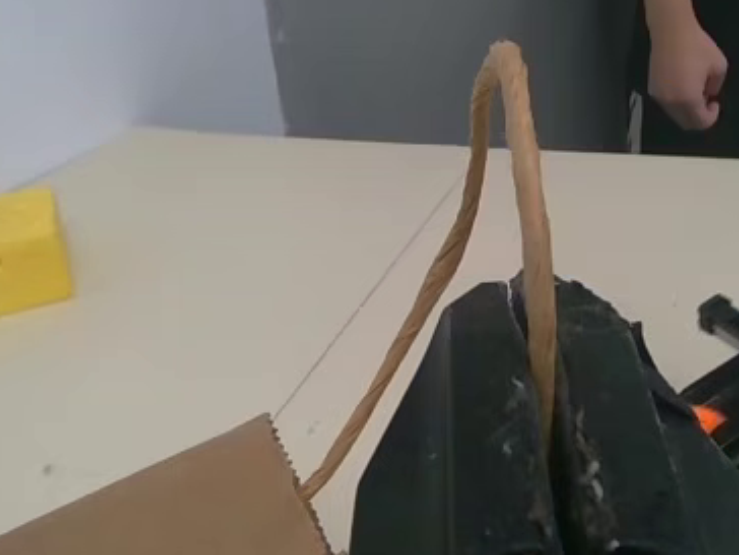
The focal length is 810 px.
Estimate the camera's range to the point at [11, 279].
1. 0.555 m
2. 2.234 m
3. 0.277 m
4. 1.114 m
1.
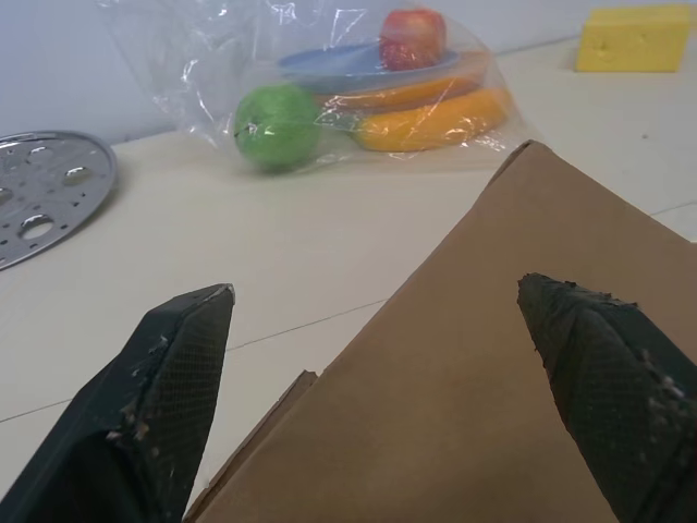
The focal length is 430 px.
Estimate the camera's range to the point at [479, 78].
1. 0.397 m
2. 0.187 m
1.
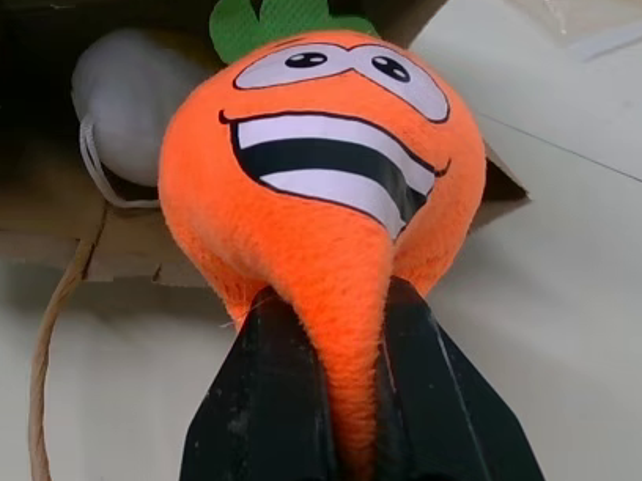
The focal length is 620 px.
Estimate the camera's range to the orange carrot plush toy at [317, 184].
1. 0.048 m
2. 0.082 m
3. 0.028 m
2.
